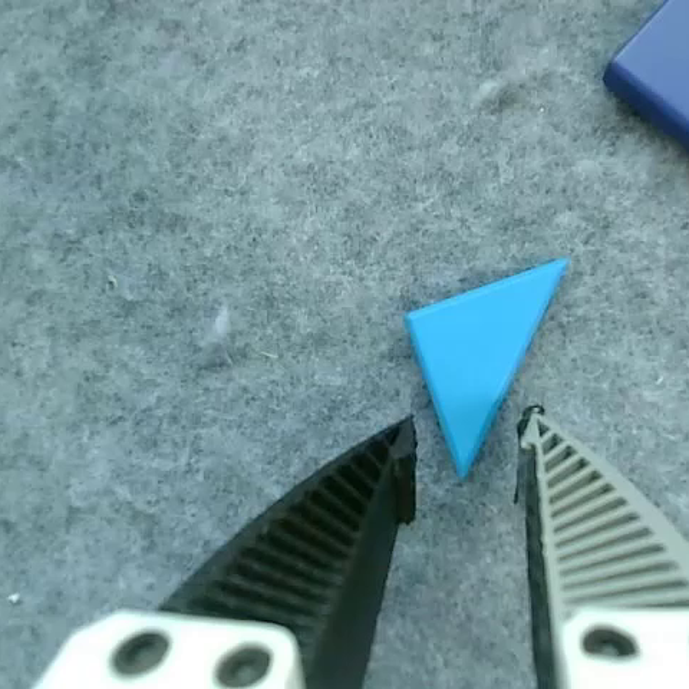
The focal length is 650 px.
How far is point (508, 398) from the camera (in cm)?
13.4
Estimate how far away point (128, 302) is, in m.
0.15
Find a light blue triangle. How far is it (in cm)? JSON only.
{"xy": [481, 356], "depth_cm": 12.7}
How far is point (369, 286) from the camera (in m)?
0.14
